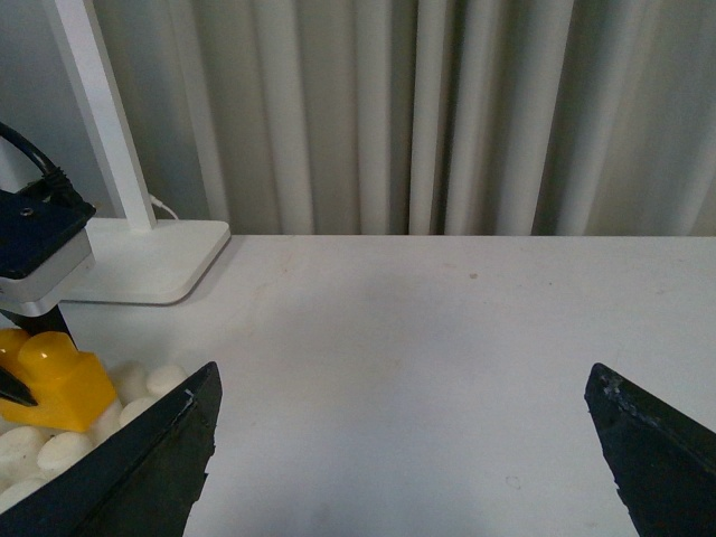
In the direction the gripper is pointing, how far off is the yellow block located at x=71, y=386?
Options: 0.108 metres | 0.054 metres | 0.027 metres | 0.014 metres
0.108 metres
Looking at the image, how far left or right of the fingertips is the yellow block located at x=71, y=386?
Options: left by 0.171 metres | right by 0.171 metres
left by 0.171 metres
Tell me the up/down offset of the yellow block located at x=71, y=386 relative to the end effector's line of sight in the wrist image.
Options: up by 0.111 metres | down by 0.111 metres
down by 0.111 metres
